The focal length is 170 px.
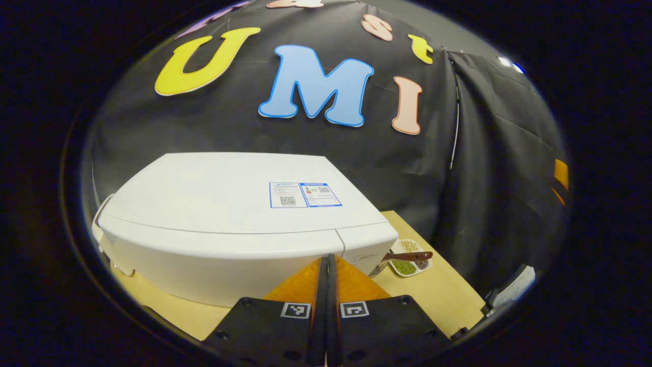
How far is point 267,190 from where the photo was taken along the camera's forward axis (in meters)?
0.217

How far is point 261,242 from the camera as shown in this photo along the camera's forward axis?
13.5 cm

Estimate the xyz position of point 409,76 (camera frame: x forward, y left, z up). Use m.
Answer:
(0.520, -0.394, 0.591)

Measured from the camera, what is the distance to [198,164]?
24.3 cm

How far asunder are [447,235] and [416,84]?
3.092 feet

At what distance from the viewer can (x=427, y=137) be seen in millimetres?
665

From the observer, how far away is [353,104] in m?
0.501

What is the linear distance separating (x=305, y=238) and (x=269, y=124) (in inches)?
17.35

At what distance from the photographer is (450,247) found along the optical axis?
678 mm

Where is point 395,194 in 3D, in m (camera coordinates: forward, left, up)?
(0.727, -0.330, -0.045)

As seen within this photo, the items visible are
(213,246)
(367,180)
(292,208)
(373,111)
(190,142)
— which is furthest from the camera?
(367,180)

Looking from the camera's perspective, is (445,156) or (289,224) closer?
(289,224)

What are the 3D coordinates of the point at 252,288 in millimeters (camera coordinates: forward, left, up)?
(147, 91, -142)

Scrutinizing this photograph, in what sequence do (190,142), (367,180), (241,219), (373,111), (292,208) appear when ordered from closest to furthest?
1. (241,219)
2. (292,208)
3. (190,142)
4. (373,111)
5. (367,180)

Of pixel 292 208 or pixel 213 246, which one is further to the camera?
pixel 292 208

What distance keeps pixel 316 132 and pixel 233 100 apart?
0.990ft

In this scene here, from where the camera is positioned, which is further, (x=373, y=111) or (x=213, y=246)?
(x=373, y=111)

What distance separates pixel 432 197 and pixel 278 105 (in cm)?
90.2

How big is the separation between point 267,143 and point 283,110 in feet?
0.430

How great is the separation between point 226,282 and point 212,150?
0.453 metres

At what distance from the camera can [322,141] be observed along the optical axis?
1.773 feet

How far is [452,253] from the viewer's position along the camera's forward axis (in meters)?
0.656

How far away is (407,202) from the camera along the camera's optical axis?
29.98 inches
